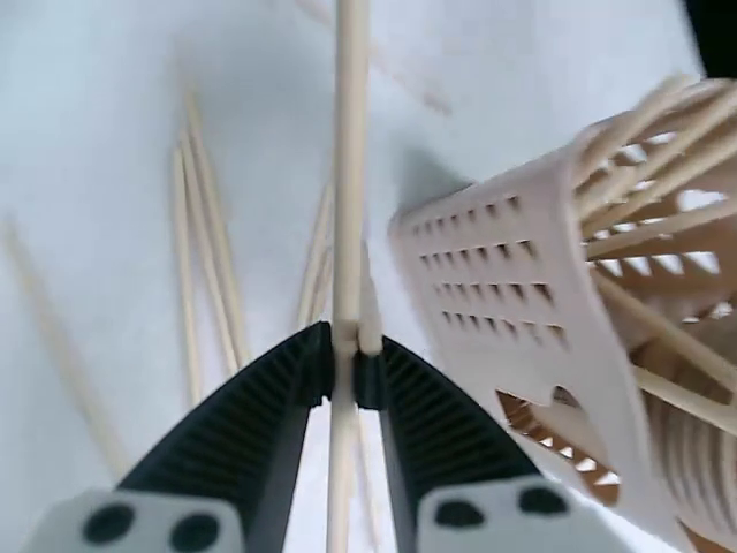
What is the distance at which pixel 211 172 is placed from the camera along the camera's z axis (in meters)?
0.27

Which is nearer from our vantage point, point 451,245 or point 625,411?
point 625,411

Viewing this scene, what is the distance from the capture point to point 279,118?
28.3cm

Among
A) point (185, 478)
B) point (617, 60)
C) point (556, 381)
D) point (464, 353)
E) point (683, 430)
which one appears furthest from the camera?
point (617, 60)

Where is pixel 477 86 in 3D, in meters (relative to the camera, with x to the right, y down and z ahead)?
(0.061, -0.116, 0.317)

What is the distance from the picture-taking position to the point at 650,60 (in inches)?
13.87

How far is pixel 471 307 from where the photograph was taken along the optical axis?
0.24 meters

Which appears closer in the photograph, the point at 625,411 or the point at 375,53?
the point at 625,411

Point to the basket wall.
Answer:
[507,300]

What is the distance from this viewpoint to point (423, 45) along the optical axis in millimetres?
307

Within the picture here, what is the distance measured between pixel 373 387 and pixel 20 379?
8.26 inches

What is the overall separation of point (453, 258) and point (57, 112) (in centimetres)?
20.5

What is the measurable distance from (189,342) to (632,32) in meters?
0.34

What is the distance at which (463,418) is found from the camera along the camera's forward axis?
0.10 metres

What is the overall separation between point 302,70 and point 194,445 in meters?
0.24

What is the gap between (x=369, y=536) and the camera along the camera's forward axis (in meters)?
0.29

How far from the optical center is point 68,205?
0.835 ft

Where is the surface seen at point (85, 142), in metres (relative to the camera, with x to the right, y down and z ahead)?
(-0.144, -0.067, 0.257)
